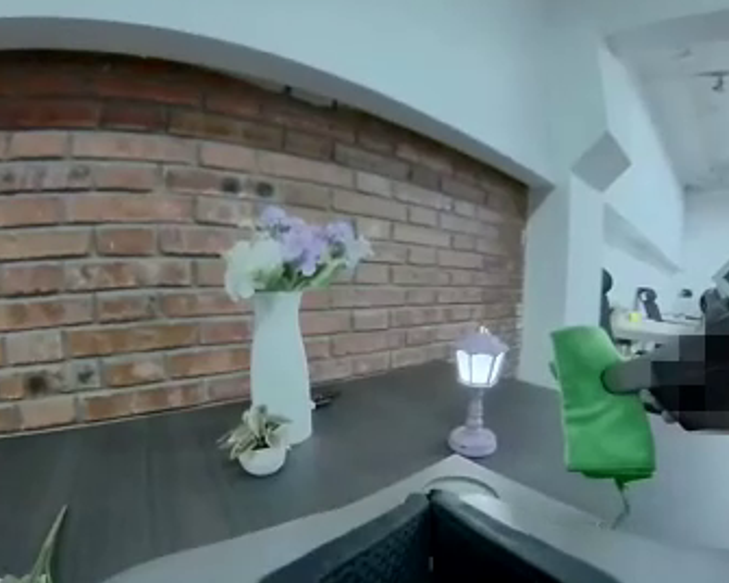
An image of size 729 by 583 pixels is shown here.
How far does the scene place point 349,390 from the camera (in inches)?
28.93

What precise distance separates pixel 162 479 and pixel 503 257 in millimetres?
1206

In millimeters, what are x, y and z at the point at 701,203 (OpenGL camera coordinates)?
(4781, 1476, -3290)

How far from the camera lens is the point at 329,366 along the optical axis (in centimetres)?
79.6

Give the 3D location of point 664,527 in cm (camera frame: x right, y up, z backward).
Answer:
(32.5, -25.6, -21.4)

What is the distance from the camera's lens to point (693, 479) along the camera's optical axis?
27.6cm

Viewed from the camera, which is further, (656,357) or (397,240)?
(397,240)

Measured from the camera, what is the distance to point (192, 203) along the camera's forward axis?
0.621 meters

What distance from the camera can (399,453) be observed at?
44.9 cm

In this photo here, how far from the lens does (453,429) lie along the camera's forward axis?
521mm

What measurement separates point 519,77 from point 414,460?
1242 mm

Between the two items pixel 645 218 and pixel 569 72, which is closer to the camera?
pixel 569 72

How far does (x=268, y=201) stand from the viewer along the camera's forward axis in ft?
2.319

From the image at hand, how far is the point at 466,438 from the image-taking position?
444mm

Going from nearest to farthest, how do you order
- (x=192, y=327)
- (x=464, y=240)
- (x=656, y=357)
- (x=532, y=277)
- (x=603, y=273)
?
(x=656, y=357) → (x=192, y=327) → (x=464, y=240) → (x=532, y=277) → (x=603, y=273)

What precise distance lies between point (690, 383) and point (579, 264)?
1.191 m

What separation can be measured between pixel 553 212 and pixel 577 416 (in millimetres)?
1159

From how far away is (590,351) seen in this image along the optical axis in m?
0.259

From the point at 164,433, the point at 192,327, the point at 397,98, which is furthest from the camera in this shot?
the point at 397,98

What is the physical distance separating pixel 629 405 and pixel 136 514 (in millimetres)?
532

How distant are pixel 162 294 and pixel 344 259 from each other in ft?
1.222

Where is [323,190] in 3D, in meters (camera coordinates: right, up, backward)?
(-0.099, 0.238, -0.776)

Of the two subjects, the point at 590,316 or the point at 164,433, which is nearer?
the point at 164,433
